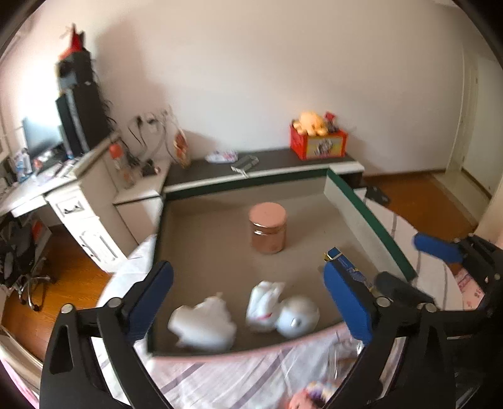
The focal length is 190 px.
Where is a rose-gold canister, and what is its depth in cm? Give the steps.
Location: (268, 217)
Edge pixels: (267, 202), (267, 253)
Size in pixels = 253 - 202 = 51 px
Actual size ≈ 6.5 cm
Distance = focal length · actual size / size in pixels = 190 · 6.5 / 51 = 24.2 cm
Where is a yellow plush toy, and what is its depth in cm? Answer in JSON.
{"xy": [310, 122], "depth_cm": 96.8}
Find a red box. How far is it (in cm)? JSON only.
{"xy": [330, 145], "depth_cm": 104.7}
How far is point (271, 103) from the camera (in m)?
1.042
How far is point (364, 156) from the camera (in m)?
1.370
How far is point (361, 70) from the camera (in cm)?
92.0
